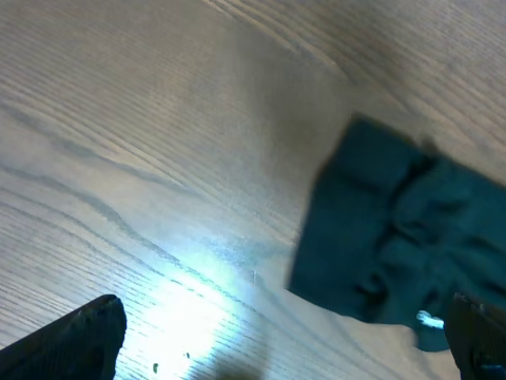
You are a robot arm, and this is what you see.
sideways move needed to align with the black fabric at (x=421, y=233)? Give it in centimeters. 14.5 cm right.
What's the approach distance from the fingertips to the black fabric at (x=421, y=233)? Give it in centimeters. 23.8 cm.
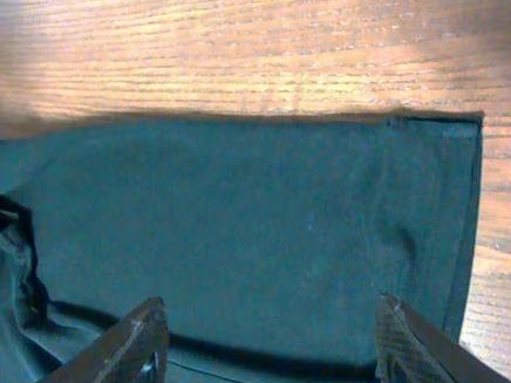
sideways move needed to align with the fabric at (x=257, y=221)? Give it in centimeters. 0.9 cm left.
What's the approach distance from the fingertips to the fabric at (x=257, y=221)? Give it in centimeters. 15.7 cm.
